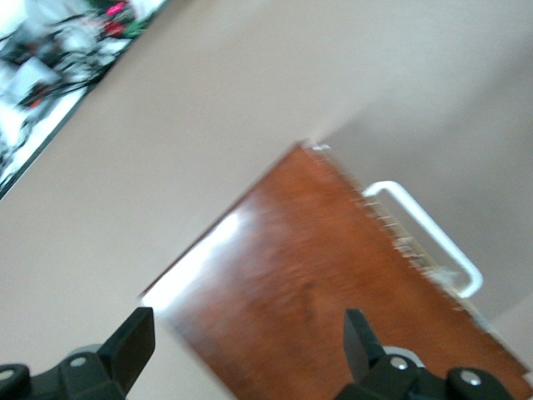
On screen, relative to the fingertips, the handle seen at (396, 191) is higher.
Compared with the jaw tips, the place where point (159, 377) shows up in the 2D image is lower.
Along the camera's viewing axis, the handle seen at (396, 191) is 517 millimetres out.
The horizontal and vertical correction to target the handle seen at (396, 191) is 215 millimetres right and 51 millimetres up.
